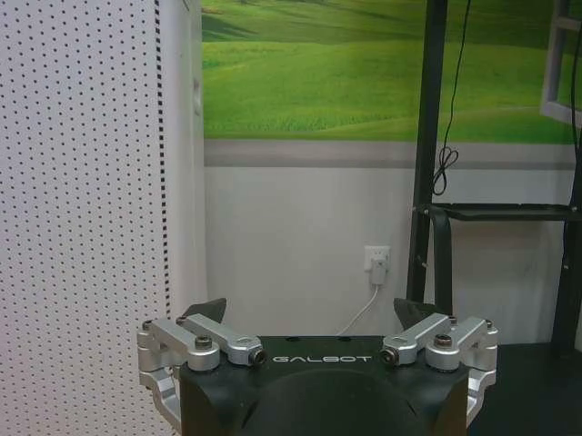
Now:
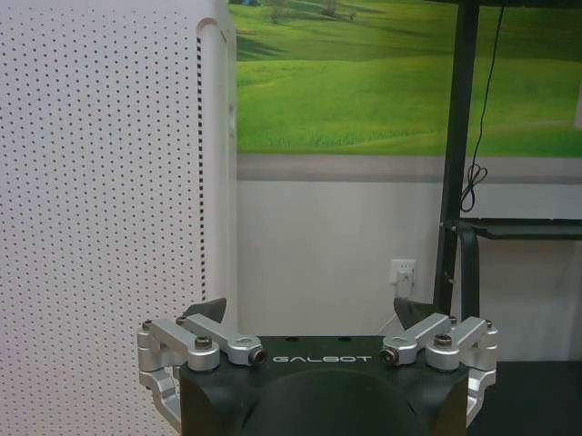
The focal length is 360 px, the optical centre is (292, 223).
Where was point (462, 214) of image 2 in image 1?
[434, 198]
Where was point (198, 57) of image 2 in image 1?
[156, 21]
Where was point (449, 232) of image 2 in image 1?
[422, 216]
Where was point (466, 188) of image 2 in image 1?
[437, 171]
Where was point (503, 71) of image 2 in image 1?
[472, 57]
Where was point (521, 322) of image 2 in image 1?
[492, 307]
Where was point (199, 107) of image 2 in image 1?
[158, 76]
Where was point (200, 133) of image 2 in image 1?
[160, 103]
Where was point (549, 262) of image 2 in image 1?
[518, 246]
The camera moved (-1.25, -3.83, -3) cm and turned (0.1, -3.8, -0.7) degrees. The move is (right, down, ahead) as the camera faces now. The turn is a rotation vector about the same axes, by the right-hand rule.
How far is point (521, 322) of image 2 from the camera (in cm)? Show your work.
Match in image 1: (492, 307)
Lens distortion: small
Corrected for the turn = (492, 307) rotated by (-0.1, 3.8, 0.7) degrees = (523, 314)
Disparity in y = 314 - 322 = -8 px, too small to triangulate
Depth by eye ≈ 122.3 cm
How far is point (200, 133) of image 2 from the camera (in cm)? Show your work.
Match in image 1: (160, 103)
Lens distortion: small
Corrected for the turn = (160, 103) rotated by (-0.1, 3.8, 0.7) degrees = (188, 105)
Disparity in y = 105 - 133 = -28 px
Pixels from centre = 105 - 223 = -118 px
Depth = (focal length * move down - pixels from centre * move ahead) / disparity = (360 * (-3.83) - (-118) * (-3)) / (-28) = (-1378.8 - 354) / (-28) = -1732.8 / (-28) = 61.9 cm
